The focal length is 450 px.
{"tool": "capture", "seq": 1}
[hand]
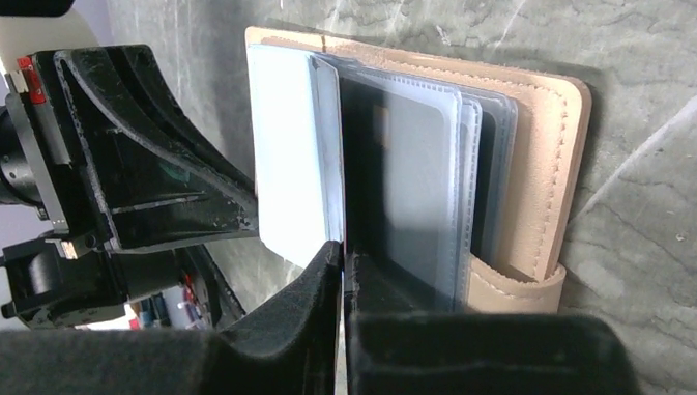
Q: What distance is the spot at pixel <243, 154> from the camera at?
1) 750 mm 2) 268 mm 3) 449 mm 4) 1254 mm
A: 2)
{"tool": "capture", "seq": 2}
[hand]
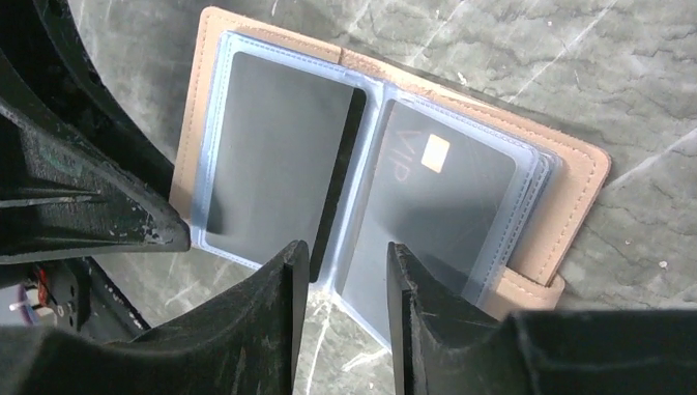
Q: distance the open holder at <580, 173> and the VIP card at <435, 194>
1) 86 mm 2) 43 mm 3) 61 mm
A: 2)
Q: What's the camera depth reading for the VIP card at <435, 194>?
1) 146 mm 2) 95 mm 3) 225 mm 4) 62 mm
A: 1)
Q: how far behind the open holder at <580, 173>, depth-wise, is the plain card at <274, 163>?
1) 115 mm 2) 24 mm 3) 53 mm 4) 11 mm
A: 3)
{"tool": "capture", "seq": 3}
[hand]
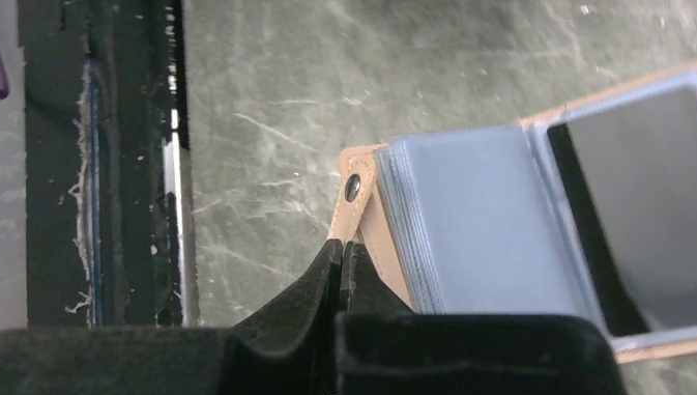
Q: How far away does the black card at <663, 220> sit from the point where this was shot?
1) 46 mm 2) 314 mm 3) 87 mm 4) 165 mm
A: 4)
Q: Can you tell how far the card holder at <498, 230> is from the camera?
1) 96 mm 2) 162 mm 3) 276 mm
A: 2)
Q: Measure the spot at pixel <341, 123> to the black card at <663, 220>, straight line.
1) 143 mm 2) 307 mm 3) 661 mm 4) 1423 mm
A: 1)
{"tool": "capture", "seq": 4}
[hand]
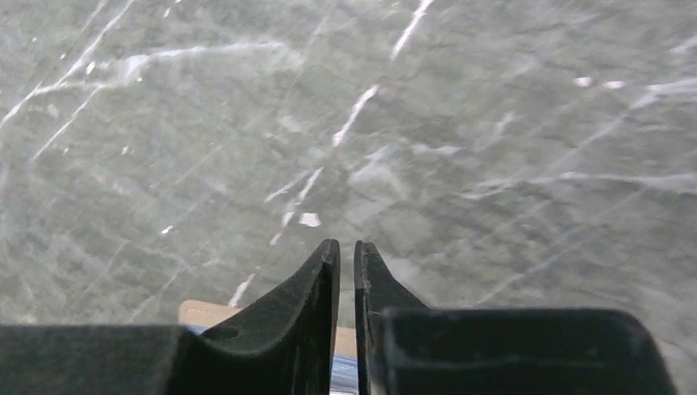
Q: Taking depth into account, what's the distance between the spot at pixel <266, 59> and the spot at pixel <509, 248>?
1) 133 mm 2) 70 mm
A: 1)
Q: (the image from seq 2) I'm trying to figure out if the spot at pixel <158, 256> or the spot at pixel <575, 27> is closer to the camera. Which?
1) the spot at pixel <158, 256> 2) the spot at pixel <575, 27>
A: 2)
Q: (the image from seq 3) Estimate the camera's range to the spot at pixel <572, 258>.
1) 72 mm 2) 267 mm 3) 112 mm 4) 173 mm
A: 4)
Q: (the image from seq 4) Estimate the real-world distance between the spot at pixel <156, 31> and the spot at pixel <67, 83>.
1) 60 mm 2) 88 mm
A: 1)
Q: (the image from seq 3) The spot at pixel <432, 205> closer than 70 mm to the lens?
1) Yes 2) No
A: 2)
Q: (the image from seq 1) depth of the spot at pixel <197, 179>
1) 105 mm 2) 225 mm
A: 2)
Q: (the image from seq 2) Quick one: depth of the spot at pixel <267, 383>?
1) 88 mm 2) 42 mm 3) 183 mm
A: 1)
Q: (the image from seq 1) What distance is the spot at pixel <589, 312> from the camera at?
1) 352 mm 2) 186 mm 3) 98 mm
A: 3)
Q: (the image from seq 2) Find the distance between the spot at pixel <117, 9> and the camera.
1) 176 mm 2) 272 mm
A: 2)
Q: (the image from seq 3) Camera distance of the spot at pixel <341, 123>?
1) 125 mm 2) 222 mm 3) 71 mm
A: 2)
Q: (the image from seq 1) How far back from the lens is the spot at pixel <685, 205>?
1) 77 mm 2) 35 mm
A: 1)
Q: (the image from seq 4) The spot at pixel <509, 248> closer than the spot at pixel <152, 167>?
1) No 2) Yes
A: 2)
